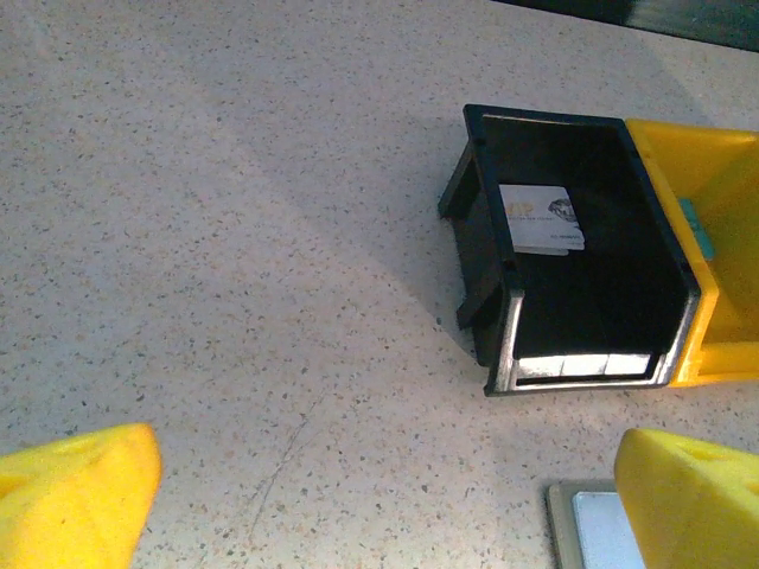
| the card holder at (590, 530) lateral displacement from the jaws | right by 11.7 centimeters |
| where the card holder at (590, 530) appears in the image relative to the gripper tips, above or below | below |
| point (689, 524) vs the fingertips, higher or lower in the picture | lower |
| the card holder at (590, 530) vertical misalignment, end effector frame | down by 17.2 centimeters |
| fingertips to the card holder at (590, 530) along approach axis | 10.4 centimeters |
